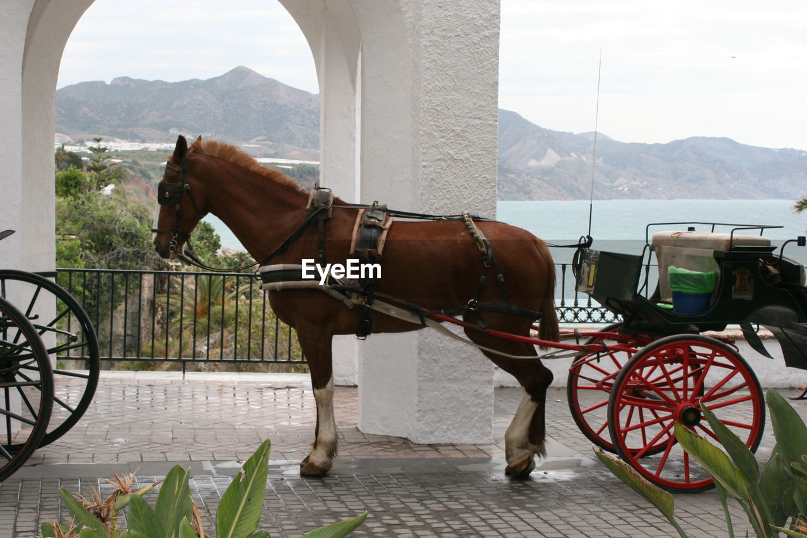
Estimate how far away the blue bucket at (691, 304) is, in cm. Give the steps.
Endpoints: (672, 302), (709, 304)
Actual span ≈ 26.0 cm
Apparent span = √((709 − 672)² + (304 − 302)²) = 37 px
Focal length ≈ 840 px
Depth = focal length × actual span / apparent span = 840 × 26.0 / 37 = 590.3 cm
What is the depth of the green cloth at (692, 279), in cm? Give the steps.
Endpoints: (667, 278), (715, 284)
Actual span ≈ 33.5 cm
Apparent span = √((715 − 667)² + (284 − 278)²) = 48 px
Depth = focal length × actual span / apparent span = 840 × 33.5 / 48 = 586.2 cm
